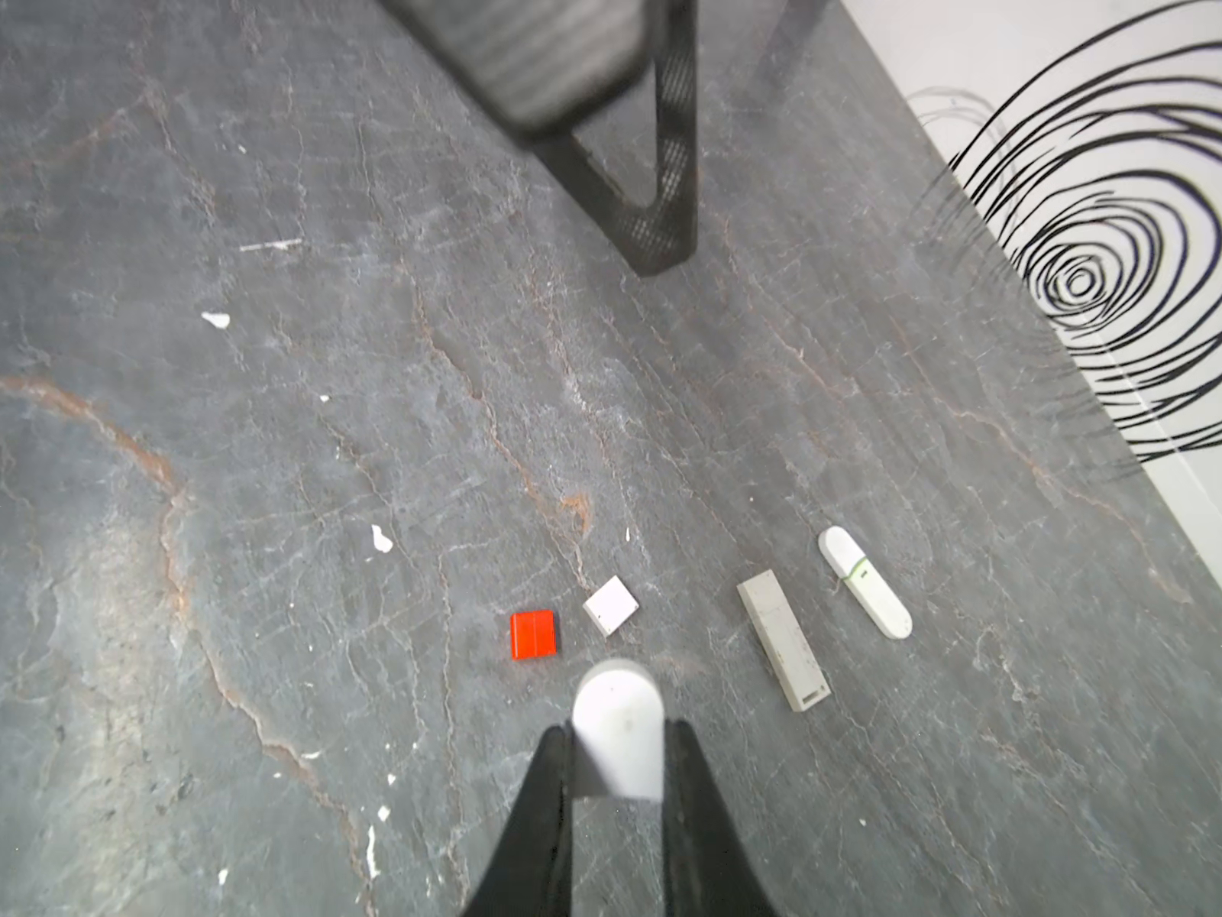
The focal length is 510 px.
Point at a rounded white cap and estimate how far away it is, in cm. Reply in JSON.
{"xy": [619, 714], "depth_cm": 9.1}
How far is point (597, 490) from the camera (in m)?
0.243
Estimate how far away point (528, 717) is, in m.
0.197
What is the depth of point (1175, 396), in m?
0.395
